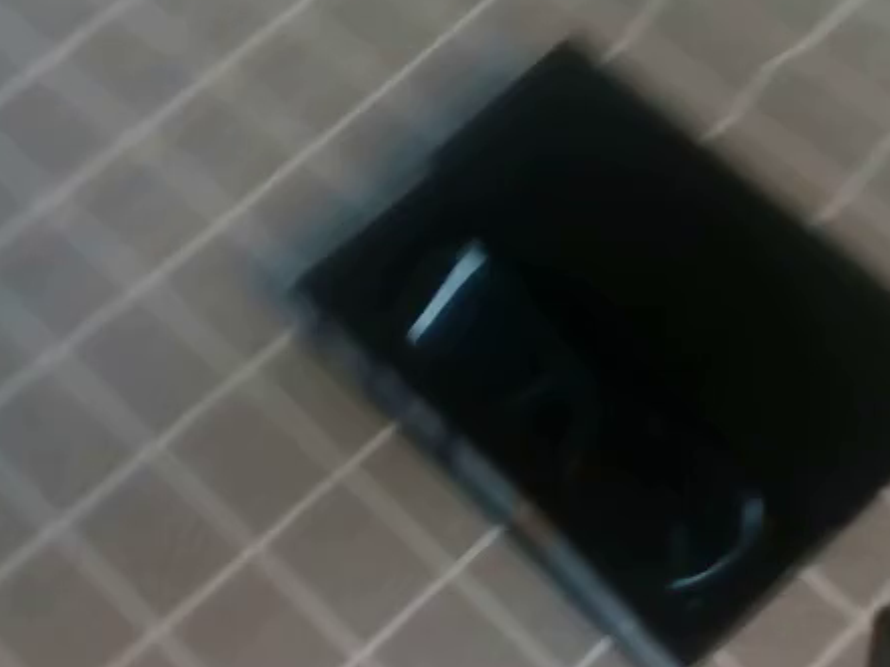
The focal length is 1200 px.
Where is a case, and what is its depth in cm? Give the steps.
Position in the image: (645, 352)
Endpoints: (466, 490), (763, 188)
Size in pixels = √((763 − 466)² + (490 − 188)²) = 424 px
Physical size ≈ 13.1 cm
Distance = focal length × physical size ÷ size in pixels = 1200 × 13.1 ÷ 424 = 37.1 cm
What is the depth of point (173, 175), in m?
0.414
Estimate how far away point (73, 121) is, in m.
0.421
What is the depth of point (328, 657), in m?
0.363
